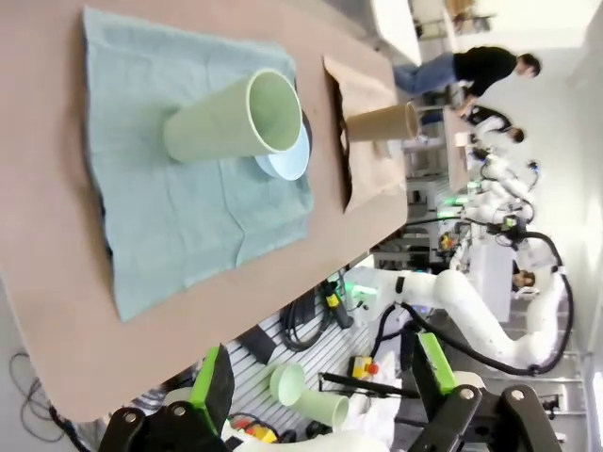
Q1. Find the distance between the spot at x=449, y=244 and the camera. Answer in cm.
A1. Approx. 239 centimeters

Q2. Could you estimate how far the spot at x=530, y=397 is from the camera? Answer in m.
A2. Approx. 0.08 meters

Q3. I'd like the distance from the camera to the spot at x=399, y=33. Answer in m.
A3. Approx. 1.28 meters

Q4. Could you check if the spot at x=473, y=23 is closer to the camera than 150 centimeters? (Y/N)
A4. N

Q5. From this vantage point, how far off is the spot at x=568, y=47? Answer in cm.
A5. Approx. 317 centimeters

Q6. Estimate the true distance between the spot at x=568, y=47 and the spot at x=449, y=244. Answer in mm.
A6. Approx. 3751 millimeters

